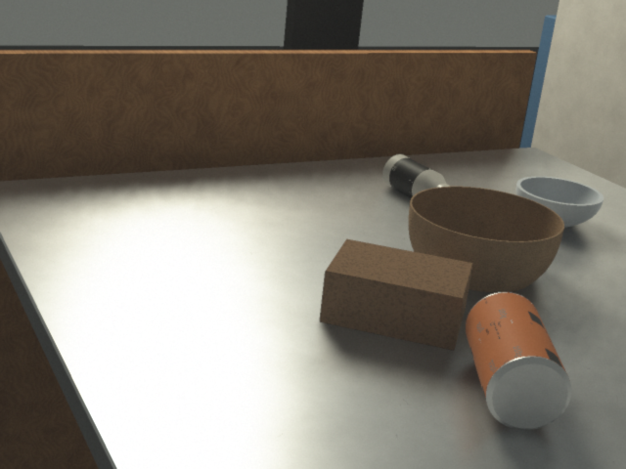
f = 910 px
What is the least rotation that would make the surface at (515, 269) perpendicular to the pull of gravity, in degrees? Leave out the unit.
78

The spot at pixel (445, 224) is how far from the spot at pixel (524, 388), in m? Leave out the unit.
0.391

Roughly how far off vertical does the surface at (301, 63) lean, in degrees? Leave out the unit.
0

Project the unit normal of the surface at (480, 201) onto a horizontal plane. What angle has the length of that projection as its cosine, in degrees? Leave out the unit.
4

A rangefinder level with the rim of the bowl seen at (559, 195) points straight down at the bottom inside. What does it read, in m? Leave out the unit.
0.037

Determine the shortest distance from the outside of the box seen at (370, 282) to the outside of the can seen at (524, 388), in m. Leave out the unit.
0.007

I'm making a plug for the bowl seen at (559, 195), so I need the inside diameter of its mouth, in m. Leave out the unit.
0.100

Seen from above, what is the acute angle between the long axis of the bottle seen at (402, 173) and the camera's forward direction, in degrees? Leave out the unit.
33

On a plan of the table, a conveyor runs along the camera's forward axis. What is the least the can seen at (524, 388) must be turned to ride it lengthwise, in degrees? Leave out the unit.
1

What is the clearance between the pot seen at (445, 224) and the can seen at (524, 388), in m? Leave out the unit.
0.116

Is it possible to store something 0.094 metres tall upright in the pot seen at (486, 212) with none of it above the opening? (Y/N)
N

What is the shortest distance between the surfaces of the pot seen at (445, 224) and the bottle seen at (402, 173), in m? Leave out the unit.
0.077

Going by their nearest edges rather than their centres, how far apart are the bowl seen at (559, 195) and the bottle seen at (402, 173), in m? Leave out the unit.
0.078

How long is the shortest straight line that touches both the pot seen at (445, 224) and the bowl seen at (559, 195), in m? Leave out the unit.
0.084

